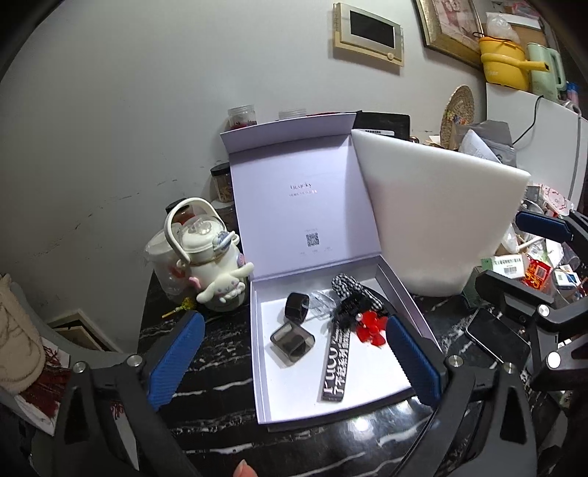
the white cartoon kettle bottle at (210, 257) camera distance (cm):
30.7
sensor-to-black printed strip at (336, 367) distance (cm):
25.5
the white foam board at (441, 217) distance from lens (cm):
26.7
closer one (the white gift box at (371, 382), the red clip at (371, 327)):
white gift box
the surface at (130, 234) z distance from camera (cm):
49.7
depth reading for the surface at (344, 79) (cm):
45.8
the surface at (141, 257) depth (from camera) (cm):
53.8
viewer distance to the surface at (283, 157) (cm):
36.5
